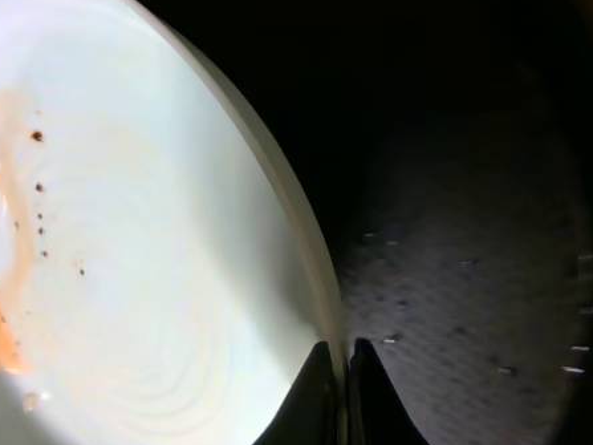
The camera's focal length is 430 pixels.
> Estimate depth: pixel <133, 118>. No need to be exact.
14 cm
> Pixel <365, 113> — depth? No need to be exact.
15 cm
> In this image, is pixel <155, 222> over 40 cm away from the camera?
no
> Is pixel <170, 327> less than 27 cm away from where the picture was taken?
yes
